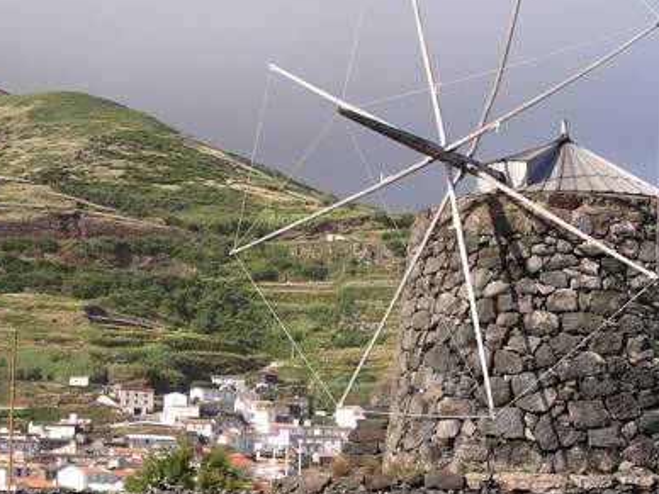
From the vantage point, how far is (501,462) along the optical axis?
15515mm

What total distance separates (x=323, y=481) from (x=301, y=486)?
34 centimetres

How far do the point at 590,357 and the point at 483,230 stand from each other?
6.60 ft

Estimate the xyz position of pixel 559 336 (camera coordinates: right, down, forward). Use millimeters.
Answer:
(2616, 1023, 15765)

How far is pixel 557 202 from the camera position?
16.2 metres

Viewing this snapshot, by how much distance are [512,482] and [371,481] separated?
173 centimetres

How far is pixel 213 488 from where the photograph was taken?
3387cm

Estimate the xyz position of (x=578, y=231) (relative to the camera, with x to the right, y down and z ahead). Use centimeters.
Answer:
(282, -17, 1574)

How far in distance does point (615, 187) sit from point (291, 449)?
60722 mm

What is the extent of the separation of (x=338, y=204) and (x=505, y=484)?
3537mm

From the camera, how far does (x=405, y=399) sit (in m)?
17.0

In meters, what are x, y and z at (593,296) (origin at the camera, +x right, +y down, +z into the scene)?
(3.02, 0.56, 15.87)

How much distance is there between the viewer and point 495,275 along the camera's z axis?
16.2 meters

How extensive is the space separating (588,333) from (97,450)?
196 feet

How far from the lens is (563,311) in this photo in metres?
15.8

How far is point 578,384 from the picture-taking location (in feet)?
51.1

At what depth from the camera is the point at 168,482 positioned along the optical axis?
117 ft

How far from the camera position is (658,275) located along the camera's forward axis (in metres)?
15.6
